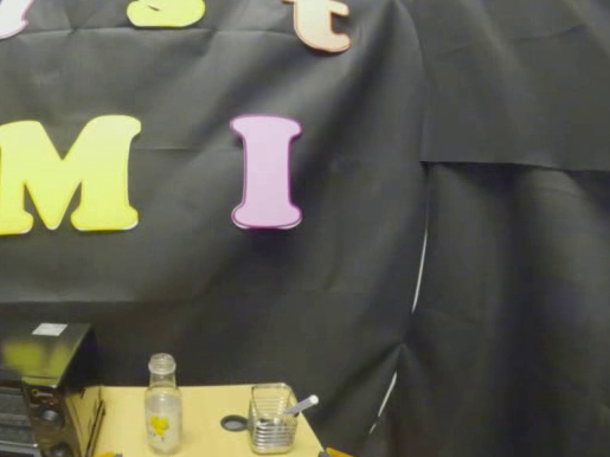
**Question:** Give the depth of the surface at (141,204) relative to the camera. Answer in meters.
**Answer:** 0.802 m

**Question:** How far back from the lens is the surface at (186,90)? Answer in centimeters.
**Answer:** 84.3 cm

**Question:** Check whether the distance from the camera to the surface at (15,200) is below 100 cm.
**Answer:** Yes

